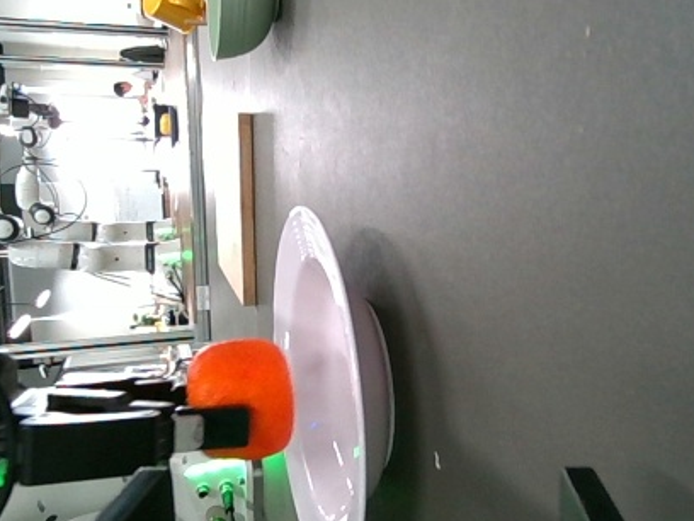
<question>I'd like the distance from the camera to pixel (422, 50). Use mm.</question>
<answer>~298 mm</answer>
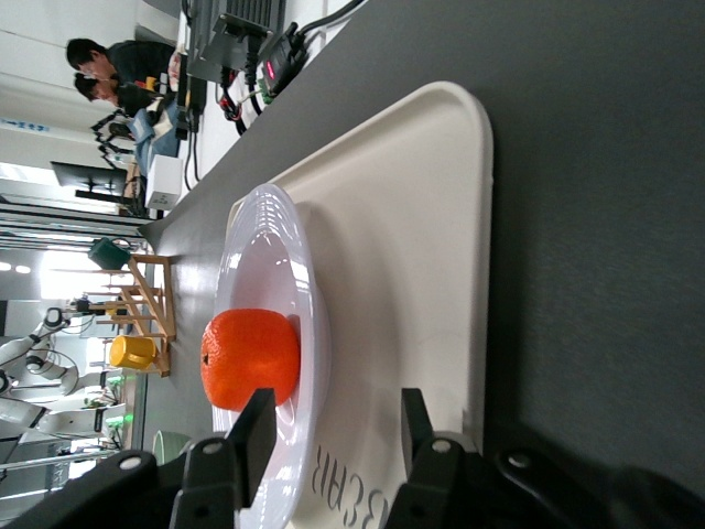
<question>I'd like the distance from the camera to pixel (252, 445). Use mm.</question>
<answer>~133 mm</answer>
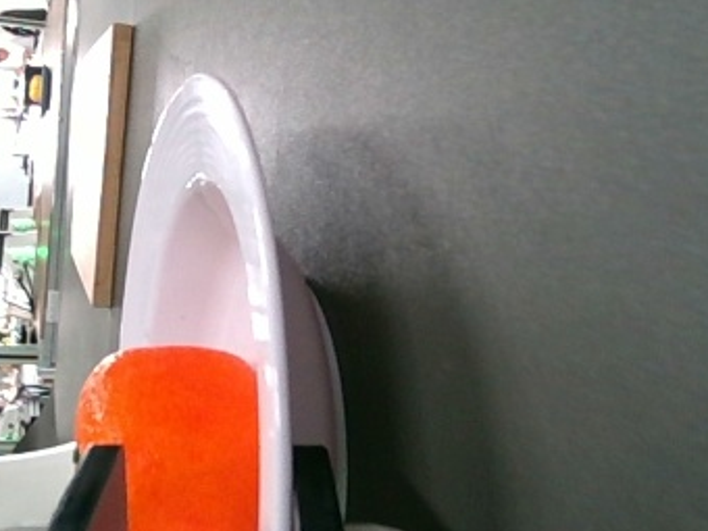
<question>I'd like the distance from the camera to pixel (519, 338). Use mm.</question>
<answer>~143 mm</answer>
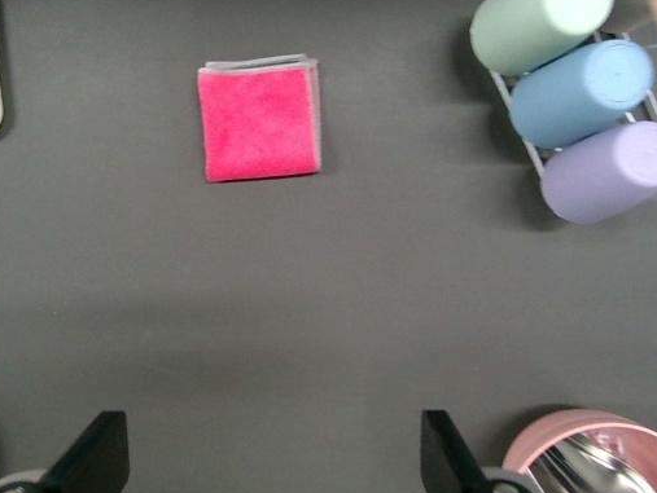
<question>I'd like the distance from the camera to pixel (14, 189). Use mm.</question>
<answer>~543 mm</answer>
